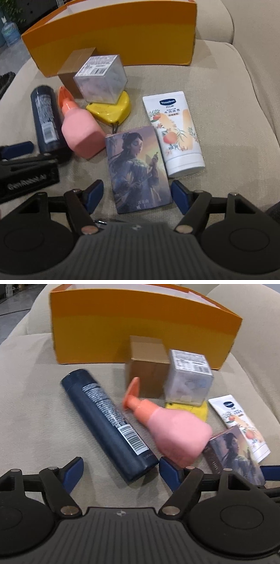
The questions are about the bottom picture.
Before the grasp: does the dark blue bottle seen at 106,424 fit within a 1.7 cm grip aperture? (Y/N) -> N
Calculate the distance from the dark blue bottle seen at 106,424 to the orange box seen at 138,332. Report lengths in centimetres. -> Best guess: 14.2 cm.
distance the pink pump bottle seen at 173,429 and the armrest cushion seen at 37,311
Report lengths in centimetres. -> Just about 44.1 cm.
From the camera, how far is the armrest cushion seen at 37,311, in centimetres? -> I'd estimate 34.3 cm.
how far between the brown carton seen at 148,369 and the beige sofa seat seen at 16,415
Report lengths in centimetres. -> Best guess: 16.5 cm.
please estimate depth for the beige sofa seat seen at 16,415
Report lengths in centimetres. -> That's 18.3 cm.
